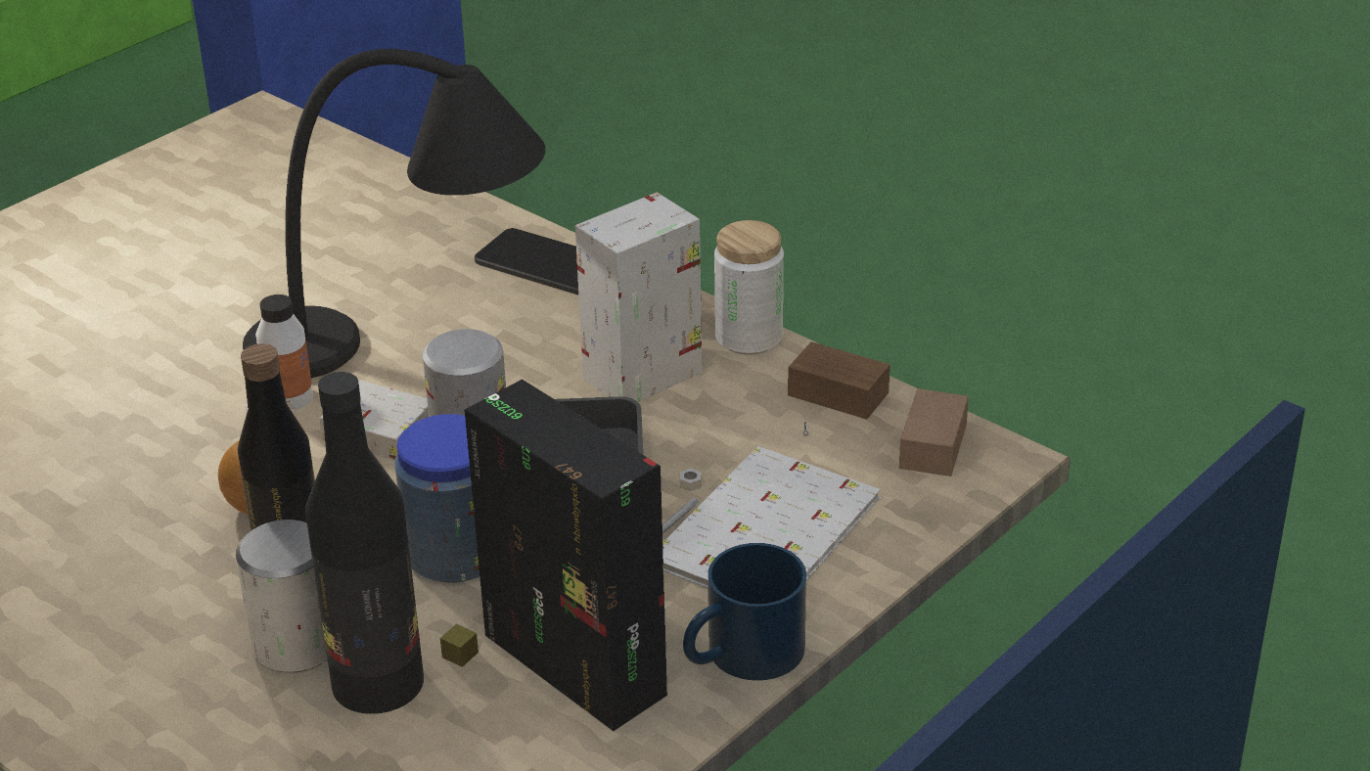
### The jar seen at (749, 287) and the surface at (777, 222): which of them is farther from the lens?
[A] the jar seen at (749, 287) [B] the surface at (777, 222)
[B] the surface at (777, 222)

### ok so the book seen at (769, 515) and the bottle seen at (361, 564), which one is further away from the camera in this shot
[A] the book [B] the bottle
[A] the book

### Q: distance between the bottle seen at (361, 564) and the jar seen at (749, 287)?
[A] 0.42 m [B] 0.84 m [C] 0.60 m
[C] 0.60 m

### Looking at this photo, what's the depth of the surface at (259, 696)?
[A] 0.91 m [B] 1.78 m
[B] 1.78 m

### please estimate depth for the can seen at (281, 597)
[A] 1.75 m [B] 0.80 m [C] 0.37 m [D] 0.17 m
[A] 1.75 m

